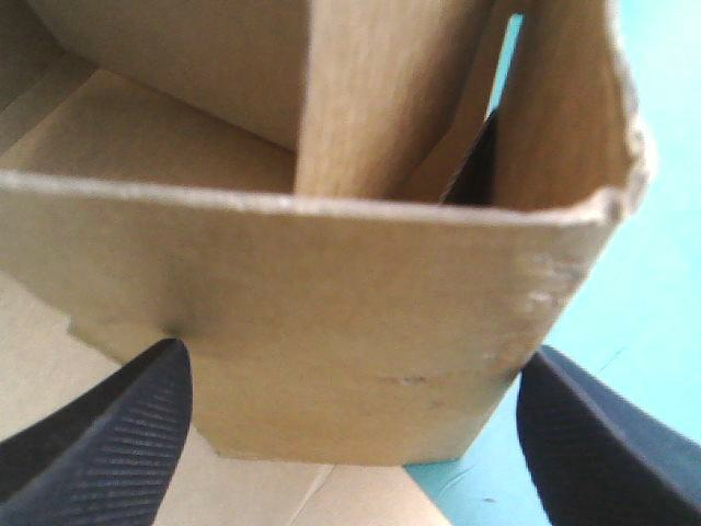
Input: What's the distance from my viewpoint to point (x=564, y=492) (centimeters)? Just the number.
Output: 10.0
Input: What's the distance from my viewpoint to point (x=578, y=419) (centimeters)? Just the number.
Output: 9.4
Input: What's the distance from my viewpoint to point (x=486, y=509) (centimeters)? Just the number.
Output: 20.2
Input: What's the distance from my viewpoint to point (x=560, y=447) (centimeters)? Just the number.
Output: 10.1
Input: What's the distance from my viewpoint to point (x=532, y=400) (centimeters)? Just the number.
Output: 11.3
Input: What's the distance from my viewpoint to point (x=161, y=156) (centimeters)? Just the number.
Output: 29.2
